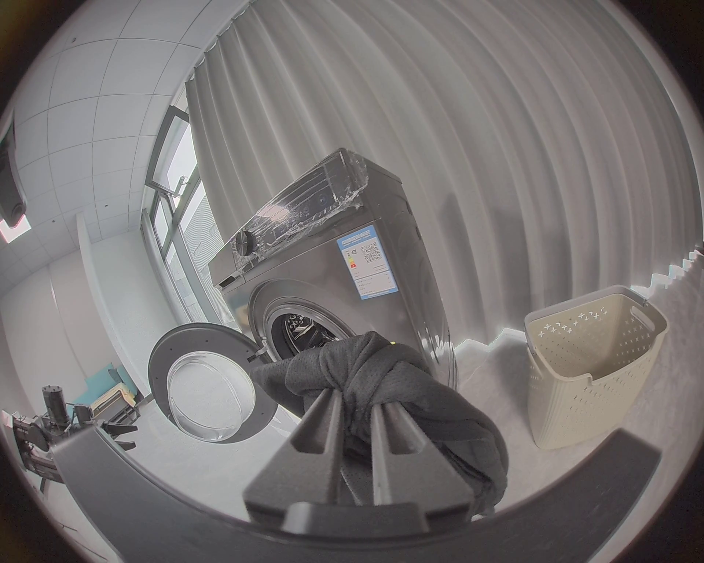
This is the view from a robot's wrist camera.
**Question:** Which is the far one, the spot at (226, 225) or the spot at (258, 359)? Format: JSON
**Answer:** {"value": "spot at (226, 225)"}

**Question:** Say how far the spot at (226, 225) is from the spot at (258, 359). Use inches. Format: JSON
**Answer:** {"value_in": 43.1}

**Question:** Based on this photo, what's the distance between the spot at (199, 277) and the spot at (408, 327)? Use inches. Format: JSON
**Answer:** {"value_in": 118.3}

